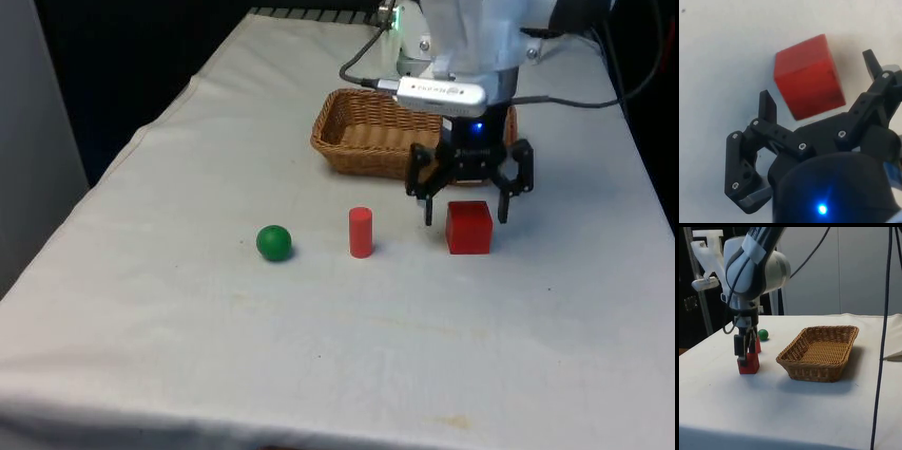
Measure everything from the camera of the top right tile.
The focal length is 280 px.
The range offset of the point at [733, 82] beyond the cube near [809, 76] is 64 millimeters.
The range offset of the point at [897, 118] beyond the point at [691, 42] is 44 millimeters.
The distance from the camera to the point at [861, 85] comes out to 289 millimeters.
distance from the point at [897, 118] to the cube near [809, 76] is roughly 137 millimeters
